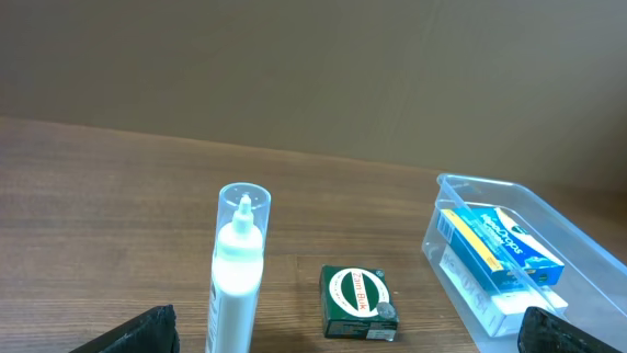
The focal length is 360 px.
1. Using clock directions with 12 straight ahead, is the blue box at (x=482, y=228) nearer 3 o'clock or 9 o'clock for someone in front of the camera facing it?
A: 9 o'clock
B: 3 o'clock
A
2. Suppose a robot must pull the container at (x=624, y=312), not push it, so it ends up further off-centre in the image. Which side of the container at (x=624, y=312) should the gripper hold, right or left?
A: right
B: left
A
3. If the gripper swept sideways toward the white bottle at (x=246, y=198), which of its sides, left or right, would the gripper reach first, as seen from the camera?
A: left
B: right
B
